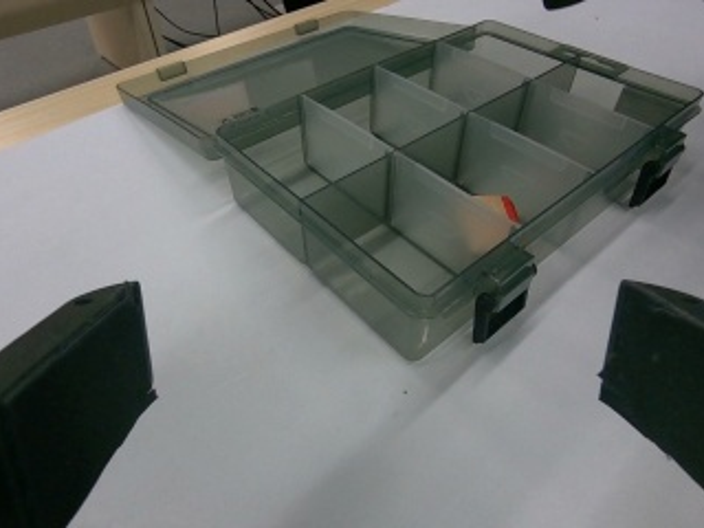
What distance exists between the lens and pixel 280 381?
0.574 ft

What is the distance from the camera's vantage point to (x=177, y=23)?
2011 millimetres

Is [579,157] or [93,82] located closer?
[579,157]

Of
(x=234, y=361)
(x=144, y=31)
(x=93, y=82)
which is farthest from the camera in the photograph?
(x=144, y=31)

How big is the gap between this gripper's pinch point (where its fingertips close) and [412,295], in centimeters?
3.8

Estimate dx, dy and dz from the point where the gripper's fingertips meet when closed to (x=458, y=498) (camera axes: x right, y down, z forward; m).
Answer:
(0.027, 0.065, 0.034)

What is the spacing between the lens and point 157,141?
28.3 centimetres

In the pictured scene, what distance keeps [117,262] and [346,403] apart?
0.413ft

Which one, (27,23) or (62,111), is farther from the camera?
(27,23)

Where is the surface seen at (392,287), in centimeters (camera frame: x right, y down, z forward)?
(1.3, 0.7, 15.4)

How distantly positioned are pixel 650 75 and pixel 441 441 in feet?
0.711

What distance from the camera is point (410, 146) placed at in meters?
0.207

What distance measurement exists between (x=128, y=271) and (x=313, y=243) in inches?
3.47

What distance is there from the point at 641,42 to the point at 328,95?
0.926 ft

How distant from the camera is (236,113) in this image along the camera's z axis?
0.987 feet

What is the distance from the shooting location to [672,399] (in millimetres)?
67

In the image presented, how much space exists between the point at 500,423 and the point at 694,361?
109 millimetres

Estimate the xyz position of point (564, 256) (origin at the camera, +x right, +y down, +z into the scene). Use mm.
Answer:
(96, -3, 219)

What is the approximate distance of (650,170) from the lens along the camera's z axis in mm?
219

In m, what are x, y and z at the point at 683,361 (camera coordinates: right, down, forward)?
(0.044, 0.013, 0.065)

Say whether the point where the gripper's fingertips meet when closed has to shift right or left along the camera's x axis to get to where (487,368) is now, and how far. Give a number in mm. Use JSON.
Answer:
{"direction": "right", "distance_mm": 44}

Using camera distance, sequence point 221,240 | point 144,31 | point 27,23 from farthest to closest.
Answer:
1. point 144,31
2. point 27,23
3. point 221,240

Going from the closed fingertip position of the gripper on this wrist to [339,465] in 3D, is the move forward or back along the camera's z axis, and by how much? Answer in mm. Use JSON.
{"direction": "forward", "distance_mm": 40}

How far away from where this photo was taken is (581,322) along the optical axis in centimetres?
19.4

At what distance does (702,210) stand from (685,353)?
22.3 cm

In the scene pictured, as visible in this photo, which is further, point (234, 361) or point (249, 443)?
point (234, 361)

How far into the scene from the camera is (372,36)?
0.386m
